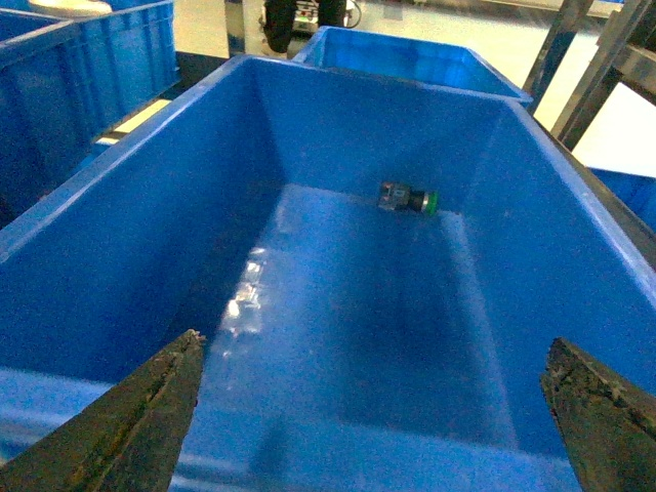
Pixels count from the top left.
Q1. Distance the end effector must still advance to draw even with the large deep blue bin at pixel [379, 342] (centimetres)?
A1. 22.6 cm.

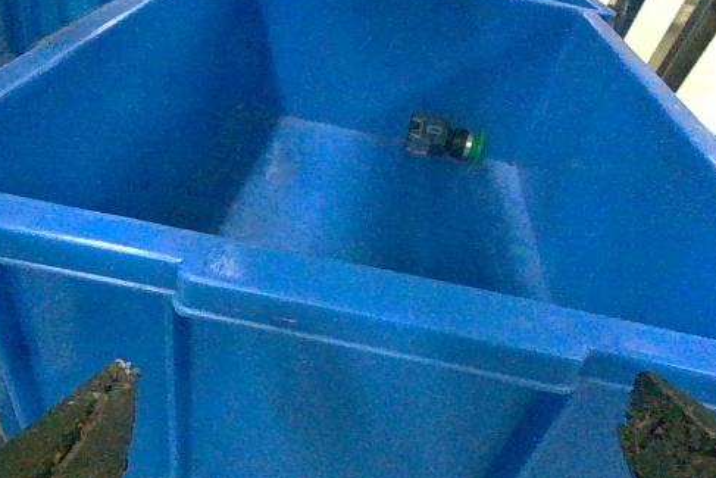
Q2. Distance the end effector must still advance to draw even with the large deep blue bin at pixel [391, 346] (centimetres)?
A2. 5.6 cm.

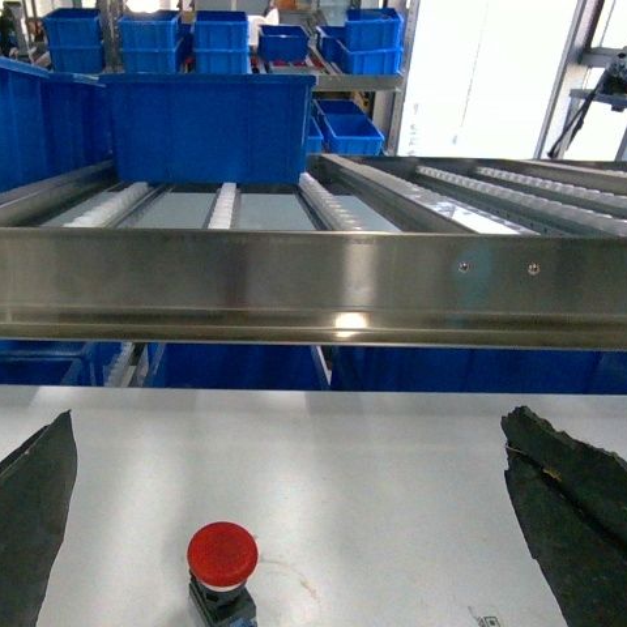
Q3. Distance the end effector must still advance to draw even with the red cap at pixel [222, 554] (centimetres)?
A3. 10.6 cm.

